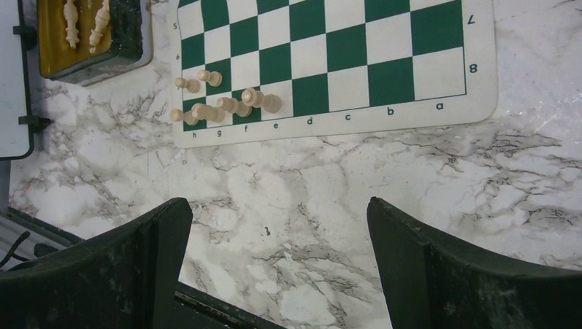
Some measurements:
Where along the depth axis is the spot at (294, 243), counting from the camera? Tell me briefly. -> Close to 12.2 inches.
Judge whether the spot at (221, 290) lies more than 30 inches away from the camera. -> No.
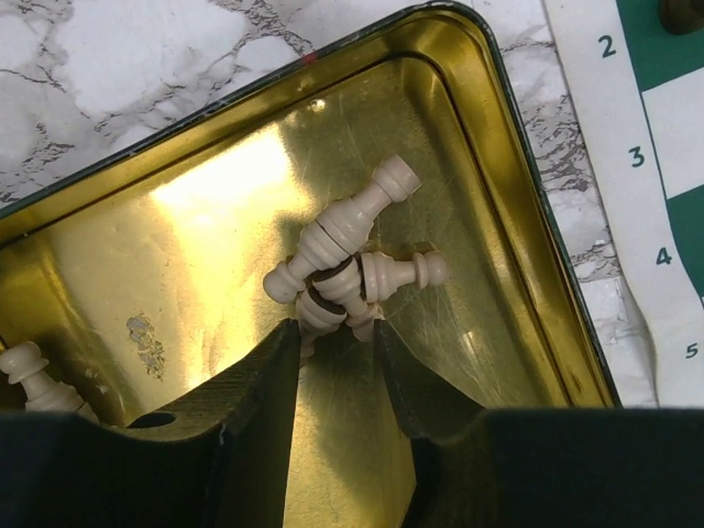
Where along the depth axis is the spot at (252, 149), counting from the camera? Tell me briefly. -> Close to 6.0 inches.
Judge whether the spot at (378, 339) lies more than 12 inches away from the camera. -> No.
